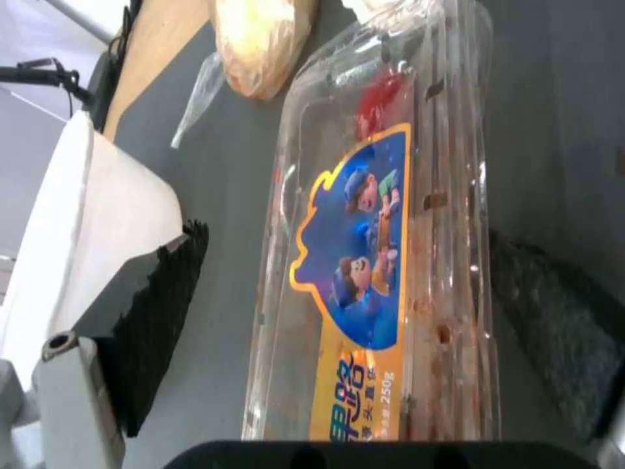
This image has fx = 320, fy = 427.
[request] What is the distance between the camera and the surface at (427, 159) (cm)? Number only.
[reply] 11.6
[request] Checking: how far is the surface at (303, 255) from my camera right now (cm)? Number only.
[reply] 14.1
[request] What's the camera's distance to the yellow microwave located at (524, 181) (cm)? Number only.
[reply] No yellow microwave in view
